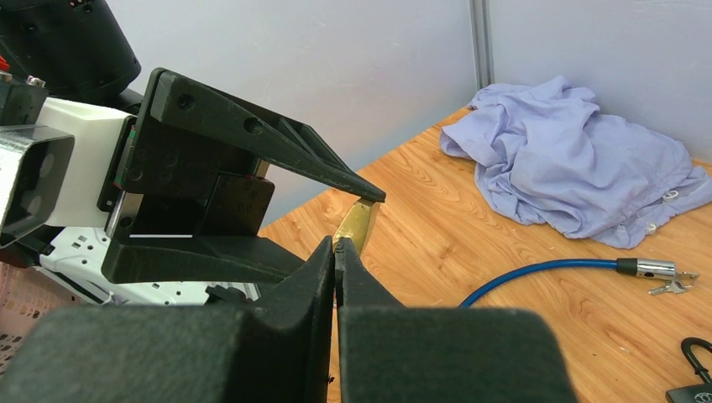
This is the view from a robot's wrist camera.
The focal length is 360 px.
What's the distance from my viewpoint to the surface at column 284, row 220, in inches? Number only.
32.0
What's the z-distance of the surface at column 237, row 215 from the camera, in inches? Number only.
9.1
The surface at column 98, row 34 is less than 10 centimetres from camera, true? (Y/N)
N
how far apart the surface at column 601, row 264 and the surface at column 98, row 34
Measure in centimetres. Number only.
61.4
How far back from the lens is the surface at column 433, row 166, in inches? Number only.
30.9
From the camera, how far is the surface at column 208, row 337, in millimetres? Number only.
33
